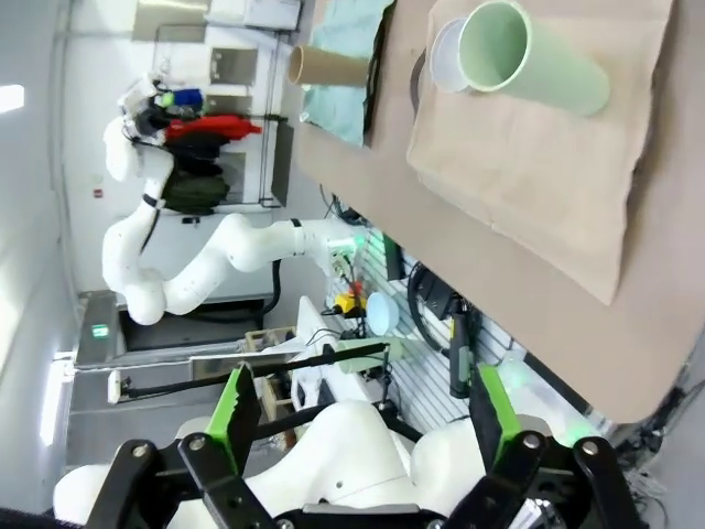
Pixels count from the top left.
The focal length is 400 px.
Range to point (331, 425)?
Options: 102 centimeters | 49 centimeters | 211 centimeters | 24 centimeters
Answer:
49 centimeters
Camera distance of point (163, 248)?
Options: 455 centimeters | 867 centimeters | 238 centimeters
Answer:
455 centimeters
Tell me the distance from the camera to point (659, 260).
Options: 18 centimeters | 94 centimeters | 54 centimeters | 31 centimeters
Answer:
31 centimeters
How much depth separates point (63, 369) from point (282, 34)?
Options: 73 centimeters | 116 centimeters
Answer:
73 centimeters
Figure out whether point (379, 422) or point (416, 95) is nearer the camera.
Options: point (416, 95) | point (379, 422)
Answer:
point (379, 422)
distance from point (282, 34) to point (379, 422)?
Options: 440 centimeters | 1667 centimeters | 857 centimeters
Answer:
440 centimeters
What distance separates point (163, 248) from point (331, 425)?
Options: 691 centimeters | 1009 centimeters | 323 centimeters | 472 centimeters
Answer:
472 centimeters
